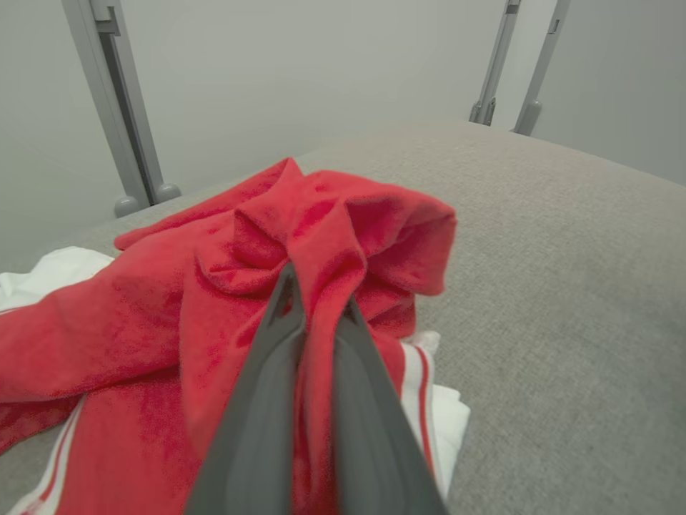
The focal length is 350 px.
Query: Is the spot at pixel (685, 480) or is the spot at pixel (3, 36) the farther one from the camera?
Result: the spot at pixel (3, 36)
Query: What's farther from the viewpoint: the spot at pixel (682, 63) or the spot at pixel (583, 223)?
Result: the spot at pixel (682, 63)
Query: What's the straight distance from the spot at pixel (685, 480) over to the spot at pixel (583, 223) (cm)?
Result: 20.7 cm
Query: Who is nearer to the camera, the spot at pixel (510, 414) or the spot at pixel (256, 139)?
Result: the spot at pixel (510, 414)
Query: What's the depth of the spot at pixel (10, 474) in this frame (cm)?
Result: 13.2 cm
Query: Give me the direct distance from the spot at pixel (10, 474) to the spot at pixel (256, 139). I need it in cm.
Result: 59.9 cm
